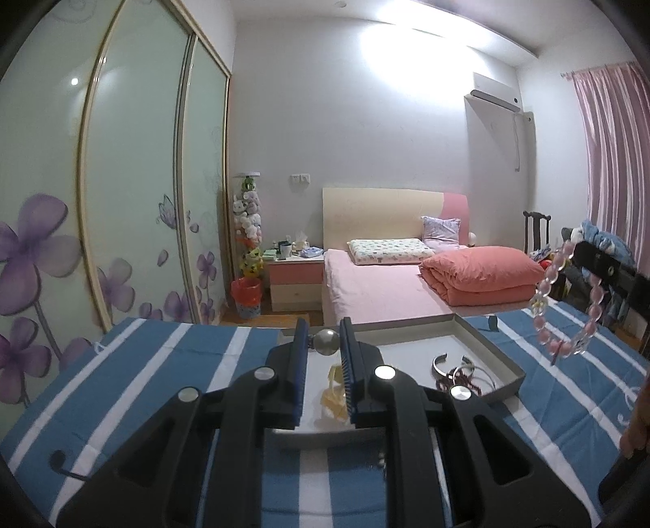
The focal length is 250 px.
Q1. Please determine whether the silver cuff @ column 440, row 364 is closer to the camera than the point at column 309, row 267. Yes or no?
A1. Yes

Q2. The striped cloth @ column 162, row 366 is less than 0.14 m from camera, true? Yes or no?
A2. No

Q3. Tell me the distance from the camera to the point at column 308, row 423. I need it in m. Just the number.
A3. 0.239

